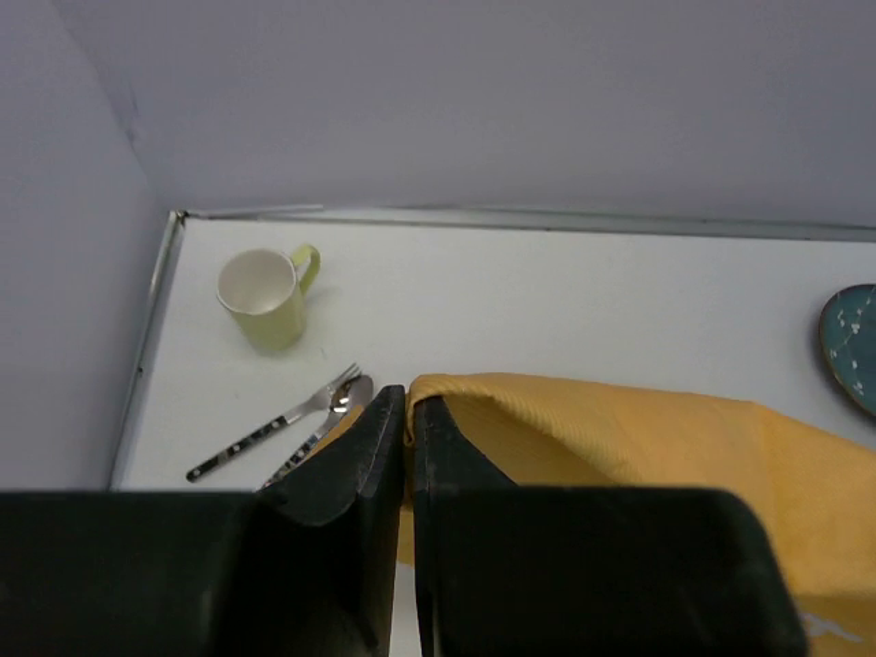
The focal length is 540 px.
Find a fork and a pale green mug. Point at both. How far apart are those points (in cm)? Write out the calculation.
Fork: at (318, 403), depth ≈ 60.8 cm
Pale green mug: at (263, 288), depth ≈ 58.1 cm
Difference across the image ≈ 13.9 cm
Depth difference = 60.8 - 58.1 = 2.7 cm
Straight-line distance = √(difference across the image² + depth difference²) = √(13.9² + 2.7²) = 14.2 cm
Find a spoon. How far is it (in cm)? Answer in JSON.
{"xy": [357, 393], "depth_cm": 60.8}
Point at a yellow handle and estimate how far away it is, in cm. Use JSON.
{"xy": [305, 253], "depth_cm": 58.9}
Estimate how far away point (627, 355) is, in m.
0.663
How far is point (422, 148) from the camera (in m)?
0.663
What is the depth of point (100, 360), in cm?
57.5
